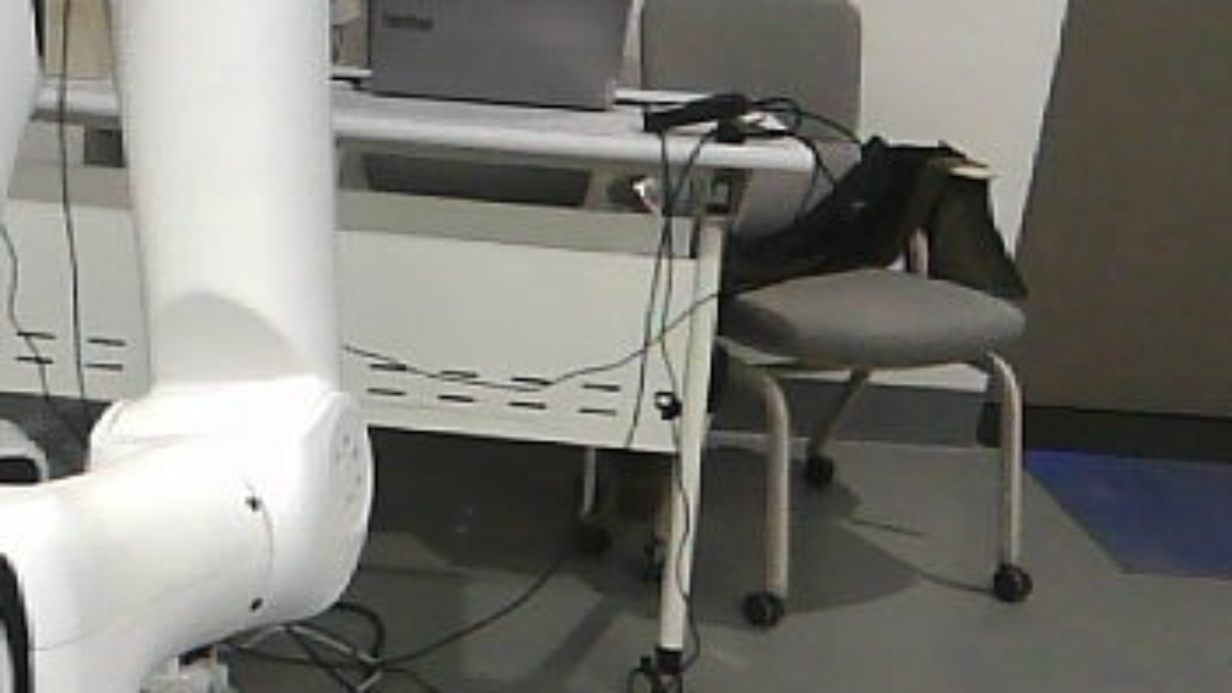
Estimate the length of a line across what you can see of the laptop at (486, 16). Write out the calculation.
Real size ≈ 33.8 cm
Endpoints: (368, 6), (623, 28)
Apparent size = √((623 − 368)² + (28 − 6)²) = 256 px
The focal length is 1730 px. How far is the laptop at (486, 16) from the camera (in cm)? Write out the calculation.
Distance = focal length × real size / apparent size = 1730 × 33.8 / 256 = 228.4 cm
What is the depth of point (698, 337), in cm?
229.4
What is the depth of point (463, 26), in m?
2.313
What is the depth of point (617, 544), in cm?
306.4
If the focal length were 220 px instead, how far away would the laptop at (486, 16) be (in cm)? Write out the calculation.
Distance = focal length × real size / apparent size = 220 × 33.8 / 256 = 29.0 cm
